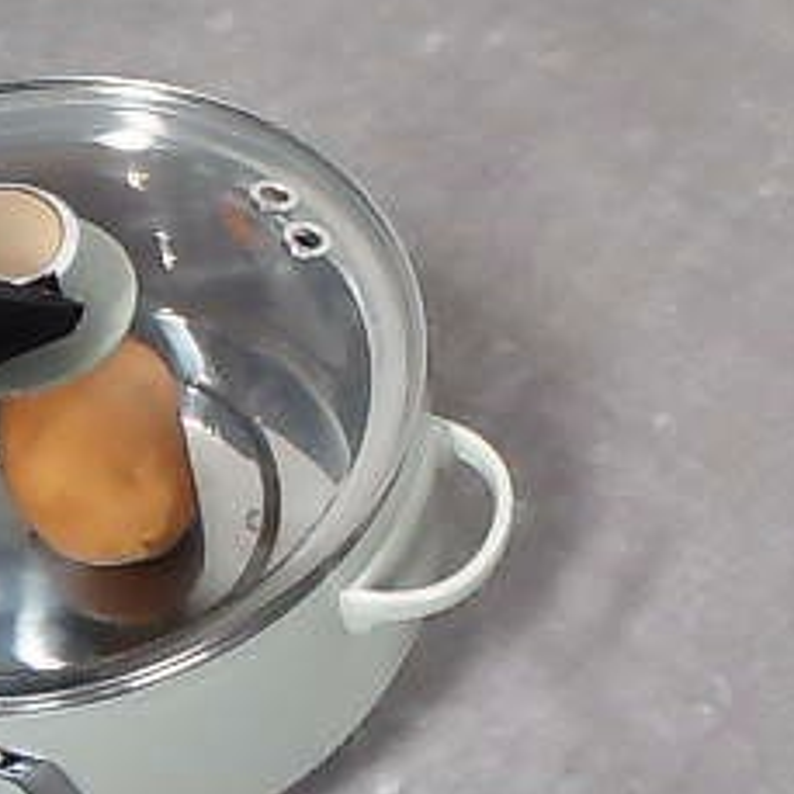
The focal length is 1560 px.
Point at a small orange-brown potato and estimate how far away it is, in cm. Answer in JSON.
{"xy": [91, 449], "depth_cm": 50.5}
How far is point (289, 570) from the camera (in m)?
0.449
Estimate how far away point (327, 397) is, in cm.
54.0
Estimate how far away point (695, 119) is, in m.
0.740
